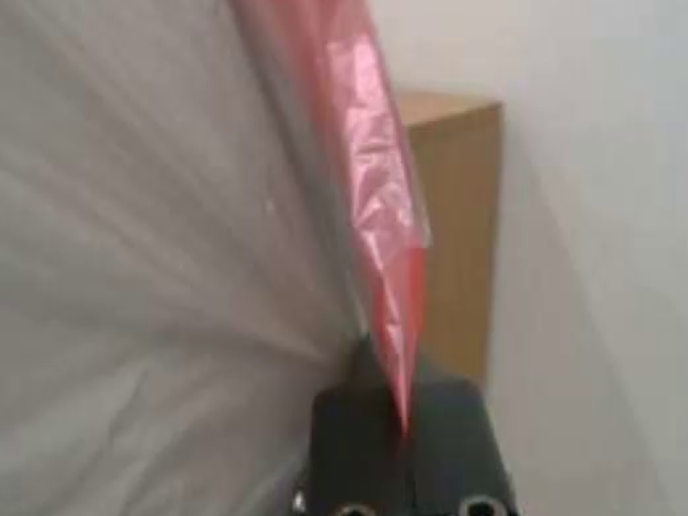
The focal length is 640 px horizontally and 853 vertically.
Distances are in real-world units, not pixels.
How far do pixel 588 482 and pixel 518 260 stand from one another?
0.190 metres

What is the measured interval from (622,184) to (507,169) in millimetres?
111

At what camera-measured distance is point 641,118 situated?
58.4cm

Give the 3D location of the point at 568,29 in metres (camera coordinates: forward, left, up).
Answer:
(0.608, -0.210, 0.159)

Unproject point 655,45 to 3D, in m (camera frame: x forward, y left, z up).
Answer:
(0.570, -0.274, 0.139)

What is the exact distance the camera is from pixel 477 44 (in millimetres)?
657

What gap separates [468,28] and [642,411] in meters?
0.334

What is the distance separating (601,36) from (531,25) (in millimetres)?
66

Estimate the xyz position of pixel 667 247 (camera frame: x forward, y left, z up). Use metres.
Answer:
(0.588, -0.297, 0.007)

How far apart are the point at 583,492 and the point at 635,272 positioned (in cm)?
18.8

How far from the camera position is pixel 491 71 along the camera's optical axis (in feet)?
2.144

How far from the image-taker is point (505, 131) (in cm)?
65.4

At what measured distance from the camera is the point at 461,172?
0.573 m

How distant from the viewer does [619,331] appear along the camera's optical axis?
62.3 cm

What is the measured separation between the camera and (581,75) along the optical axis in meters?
0.607

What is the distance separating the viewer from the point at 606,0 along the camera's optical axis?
586 millimetres

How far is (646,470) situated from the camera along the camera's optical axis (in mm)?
628
